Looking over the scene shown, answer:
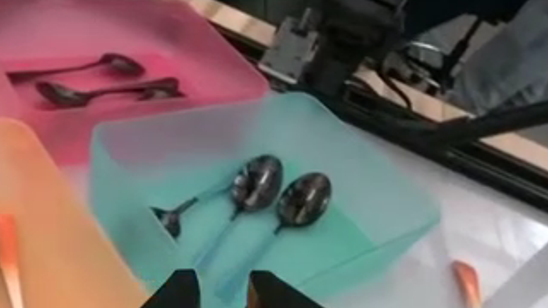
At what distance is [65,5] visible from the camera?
21.34 inches

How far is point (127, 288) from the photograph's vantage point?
31.1 centimetres

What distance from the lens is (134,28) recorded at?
625 millimetres

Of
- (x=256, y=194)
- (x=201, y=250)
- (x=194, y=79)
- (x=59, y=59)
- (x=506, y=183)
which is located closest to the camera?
(x=201, y=250)

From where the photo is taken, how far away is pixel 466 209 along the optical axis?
0.651 metres

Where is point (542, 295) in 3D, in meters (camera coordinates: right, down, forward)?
(0.255, 0.139, 0.582)

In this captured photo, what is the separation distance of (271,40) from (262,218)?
340 millimetres

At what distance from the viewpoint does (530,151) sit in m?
0.825

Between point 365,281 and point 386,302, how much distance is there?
0.024m

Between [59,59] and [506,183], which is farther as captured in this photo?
[506,183]

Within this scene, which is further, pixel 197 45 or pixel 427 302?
pixel 197 45

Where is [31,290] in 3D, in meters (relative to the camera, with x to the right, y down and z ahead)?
(-0.161, 0.090, 0.342)

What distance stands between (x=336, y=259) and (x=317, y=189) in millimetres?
64

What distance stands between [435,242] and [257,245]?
0.205 metres

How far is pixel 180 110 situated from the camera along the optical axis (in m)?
0.482

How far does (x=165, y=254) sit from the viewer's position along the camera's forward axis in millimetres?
355

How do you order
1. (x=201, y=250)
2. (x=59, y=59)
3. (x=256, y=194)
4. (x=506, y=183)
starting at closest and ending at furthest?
(x=201, y=250), (x=256, y=194), (x=59, y=59), (x=506, y=183)

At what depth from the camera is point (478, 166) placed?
713 mm

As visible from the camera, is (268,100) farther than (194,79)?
No

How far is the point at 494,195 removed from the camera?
699 millimetres

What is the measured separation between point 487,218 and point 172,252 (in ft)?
1.395

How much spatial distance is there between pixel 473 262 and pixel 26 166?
1.418 ft

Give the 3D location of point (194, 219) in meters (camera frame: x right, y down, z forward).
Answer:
(-0.068, 0.055, 0.461)
